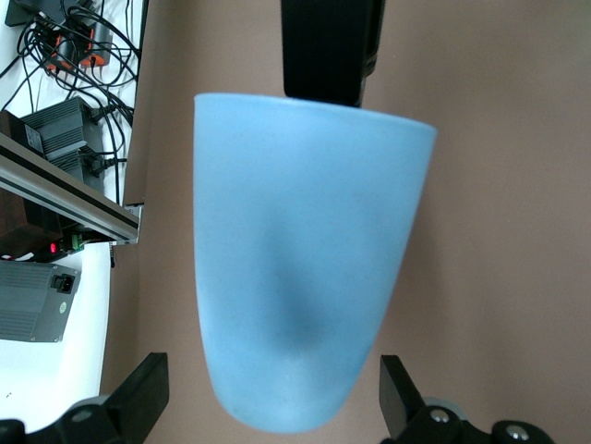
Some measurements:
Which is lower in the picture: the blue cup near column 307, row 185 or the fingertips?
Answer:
the fingertips
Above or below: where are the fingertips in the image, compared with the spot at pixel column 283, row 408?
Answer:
above
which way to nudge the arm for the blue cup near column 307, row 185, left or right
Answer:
right
